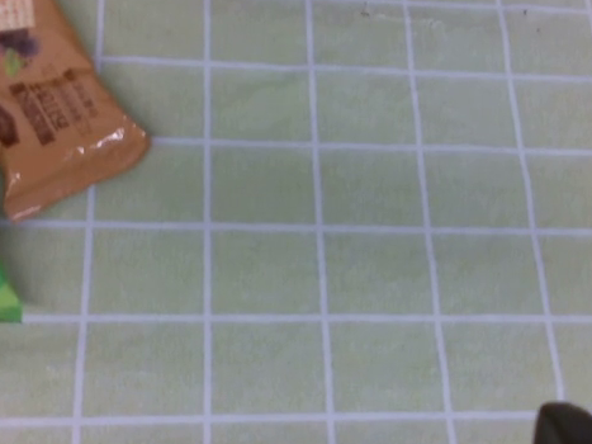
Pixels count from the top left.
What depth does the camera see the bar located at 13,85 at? The bar located at 13,85 appears at a camera distance of 31.3 centimeters.
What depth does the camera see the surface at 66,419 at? The surface at 66,419 appears at a camera distance of 28.2 centimeters.
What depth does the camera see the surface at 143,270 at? The surface at 143,270 appears at a camera distance of 30.9 centimeters.
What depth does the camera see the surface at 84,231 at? The surface at 84,231 appears at a camera distance of 31.1 centimeters.
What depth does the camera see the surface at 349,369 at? The surface at 349,369 appears at a camera distance of 30.6 centimeters.
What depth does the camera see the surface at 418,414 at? The surface at 418,414 appears at a camera distance of 30.4 centimeters.
